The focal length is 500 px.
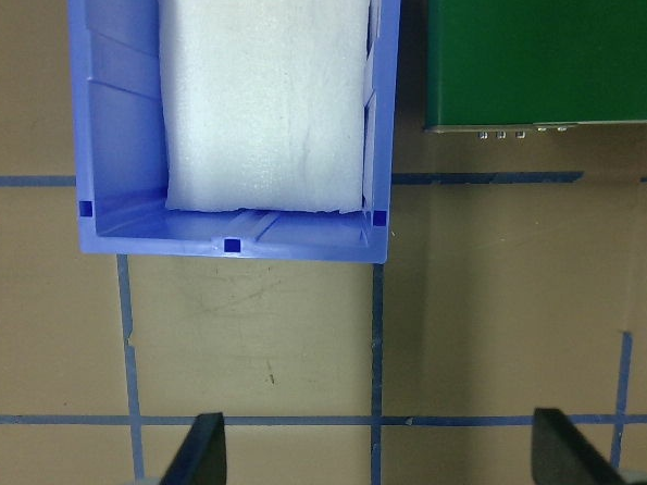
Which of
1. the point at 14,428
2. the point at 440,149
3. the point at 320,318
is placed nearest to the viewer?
the point at 440,149

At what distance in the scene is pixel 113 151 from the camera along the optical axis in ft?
1.153

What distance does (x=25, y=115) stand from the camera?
0.458 meters

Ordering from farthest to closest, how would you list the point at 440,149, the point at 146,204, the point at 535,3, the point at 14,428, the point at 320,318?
the point at 14,428 > the point at 320,318 > the point at 440,149 > the point at 146,204 > the point at 535,3

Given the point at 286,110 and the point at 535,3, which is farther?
the point at 286,110

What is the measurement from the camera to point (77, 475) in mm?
520

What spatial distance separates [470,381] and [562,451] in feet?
1.256

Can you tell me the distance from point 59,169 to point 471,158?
0.373 meters

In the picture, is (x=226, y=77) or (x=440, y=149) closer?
(x=226, y=77)

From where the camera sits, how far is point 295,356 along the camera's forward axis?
0.489 metres

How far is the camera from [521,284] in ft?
1.537

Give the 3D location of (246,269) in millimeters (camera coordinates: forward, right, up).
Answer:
(475, -72, -25)

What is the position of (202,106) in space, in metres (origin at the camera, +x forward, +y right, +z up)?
(0.416, -0.099, 0.112)

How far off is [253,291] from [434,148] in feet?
0.698

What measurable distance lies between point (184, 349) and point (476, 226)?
30.1 centimetres

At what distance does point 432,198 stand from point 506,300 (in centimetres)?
12.1

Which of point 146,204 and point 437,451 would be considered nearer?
point 146,204

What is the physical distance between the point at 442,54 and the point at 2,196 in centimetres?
40.7

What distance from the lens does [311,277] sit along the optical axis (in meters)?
0.474

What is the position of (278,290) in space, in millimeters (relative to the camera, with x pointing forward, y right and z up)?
(478, -42, -46)

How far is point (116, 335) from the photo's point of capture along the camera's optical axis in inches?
19.35

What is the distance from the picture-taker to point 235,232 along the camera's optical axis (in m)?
0.344

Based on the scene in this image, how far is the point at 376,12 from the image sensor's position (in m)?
0.342
